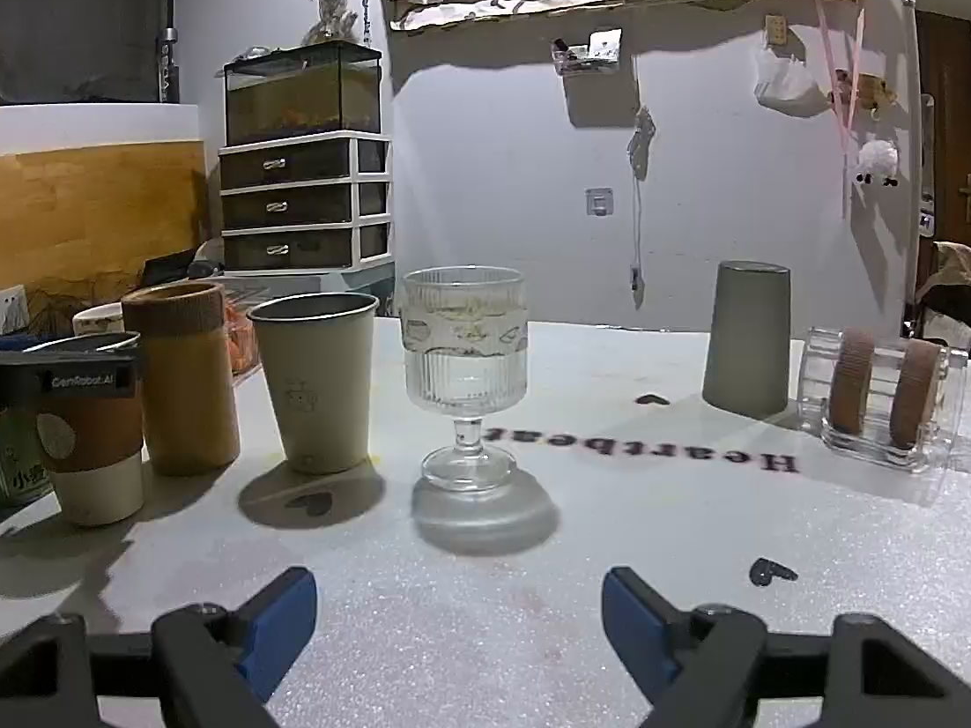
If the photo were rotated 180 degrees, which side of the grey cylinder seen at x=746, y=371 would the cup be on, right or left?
Right
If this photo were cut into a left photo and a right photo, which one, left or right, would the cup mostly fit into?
Left
